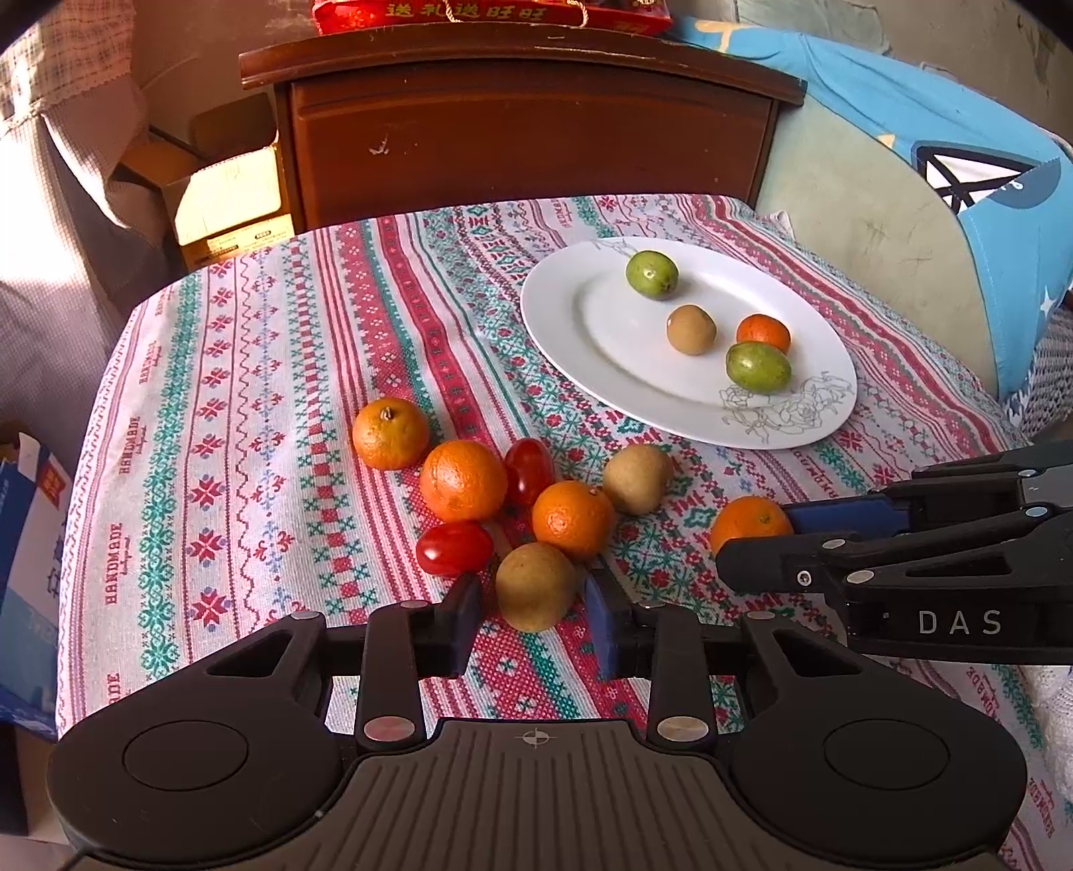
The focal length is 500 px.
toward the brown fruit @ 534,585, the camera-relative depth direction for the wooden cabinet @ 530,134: closer
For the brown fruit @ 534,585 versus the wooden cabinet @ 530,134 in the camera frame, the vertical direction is down.
